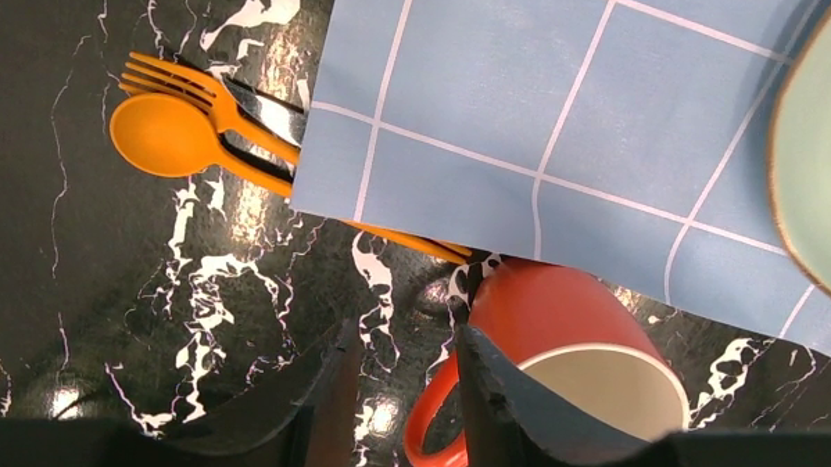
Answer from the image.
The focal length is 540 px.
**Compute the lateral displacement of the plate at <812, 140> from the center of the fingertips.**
Right 0.179 m.

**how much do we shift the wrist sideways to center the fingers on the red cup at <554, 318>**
Right 0.054 m.

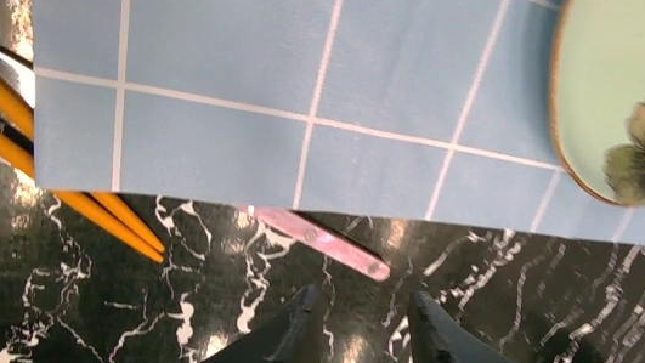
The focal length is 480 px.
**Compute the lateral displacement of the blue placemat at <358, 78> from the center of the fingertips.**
Left 0.005 m.

